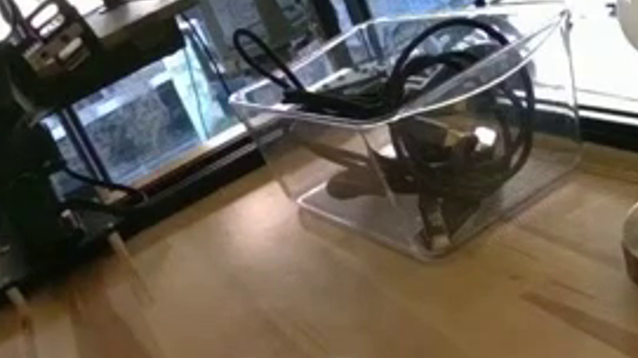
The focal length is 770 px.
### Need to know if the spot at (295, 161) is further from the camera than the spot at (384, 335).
Yes.

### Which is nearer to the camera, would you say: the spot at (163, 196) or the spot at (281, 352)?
The spot at (281, 352) is closer to the camera.

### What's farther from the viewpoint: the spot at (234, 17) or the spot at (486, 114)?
I think the spot at (234, 17).

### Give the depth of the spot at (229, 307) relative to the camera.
I'd say 20.4 inches.

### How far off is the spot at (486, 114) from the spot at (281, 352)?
~7.2 inches

